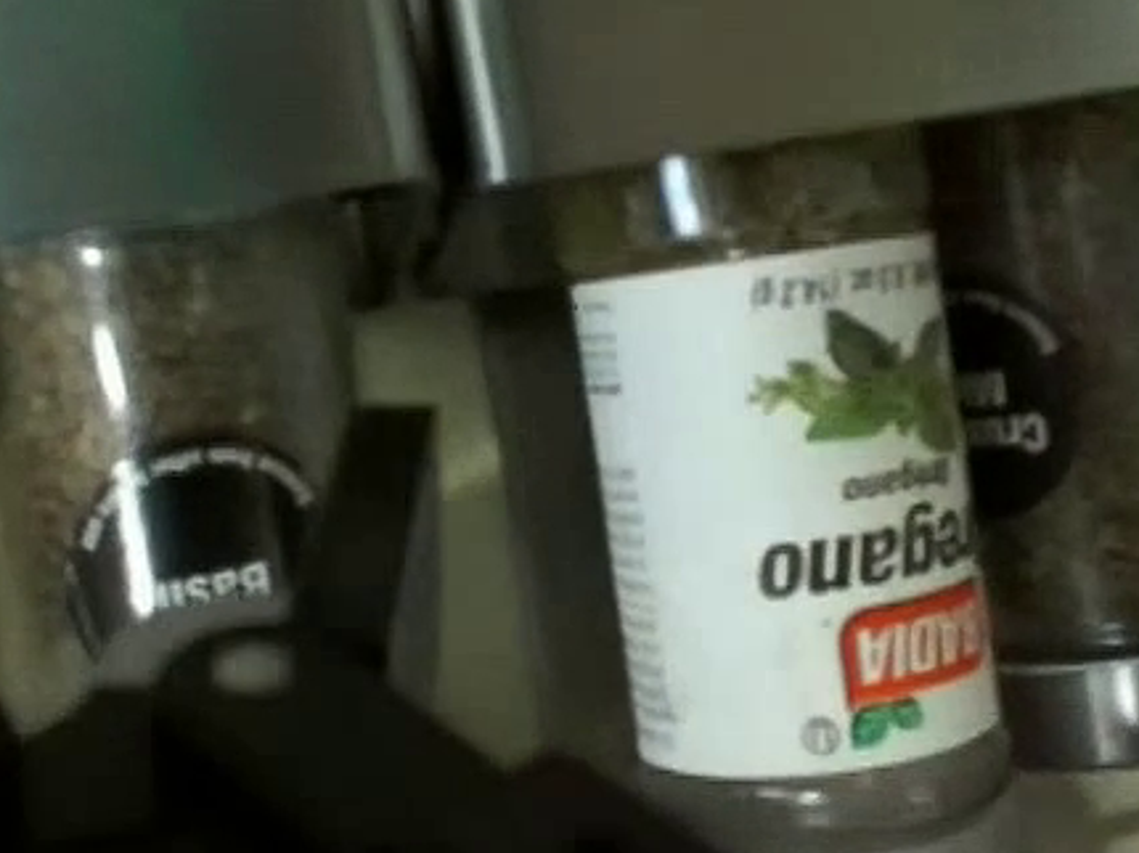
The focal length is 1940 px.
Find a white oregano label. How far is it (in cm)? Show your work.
Location: (769, 364)
Edges: (753, 261), (827, 772)
Size in the image = sqrt((827 - 753)**2 + (772 - 261)**2) = 516 px
Actual size ~ 5.6 cm
Distance = focal length * actual size / size in the image = 1940 * 5.6 / 516 = 21.1 cm
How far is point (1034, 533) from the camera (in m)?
0.240
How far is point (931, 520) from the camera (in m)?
0.213
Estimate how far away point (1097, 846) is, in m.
0.275
